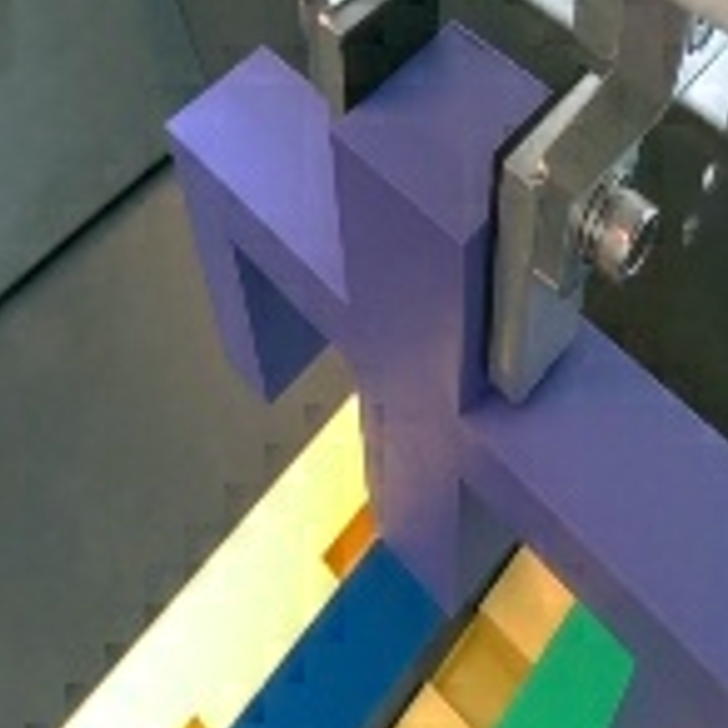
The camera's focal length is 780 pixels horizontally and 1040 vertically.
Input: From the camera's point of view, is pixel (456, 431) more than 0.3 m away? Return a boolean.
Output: false
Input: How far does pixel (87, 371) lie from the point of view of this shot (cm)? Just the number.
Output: 46.0
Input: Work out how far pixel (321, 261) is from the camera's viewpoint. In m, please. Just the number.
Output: 0.170
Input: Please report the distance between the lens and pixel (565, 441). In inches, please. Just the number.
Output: 5.6
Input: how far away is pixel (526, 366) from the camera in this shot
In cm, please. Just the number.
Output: 13.7
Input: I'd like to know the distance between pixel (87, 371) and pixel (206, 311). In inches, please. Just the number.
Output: 2.9
